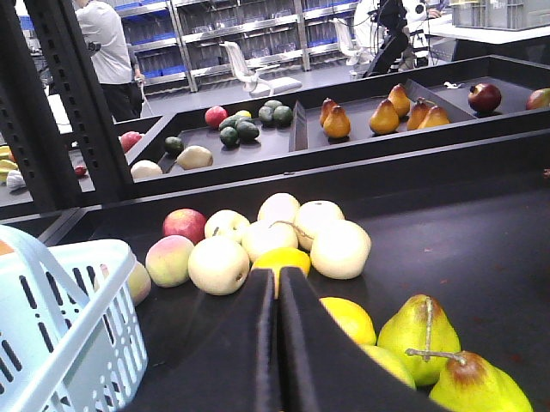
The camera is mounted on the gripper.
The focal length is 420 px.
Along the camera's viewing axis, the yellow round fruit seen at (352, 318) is 43.8cm out.
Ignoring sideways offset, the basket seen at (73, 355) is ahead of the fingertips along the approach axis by 16.5cm.
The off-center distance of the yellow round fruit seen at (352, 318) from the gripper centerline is 8.4cm right.
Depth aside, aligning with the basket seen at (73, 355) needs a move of 15.2cm left and 16.5cm down.
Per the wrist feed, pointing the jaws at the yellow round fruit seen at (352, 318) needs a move down.
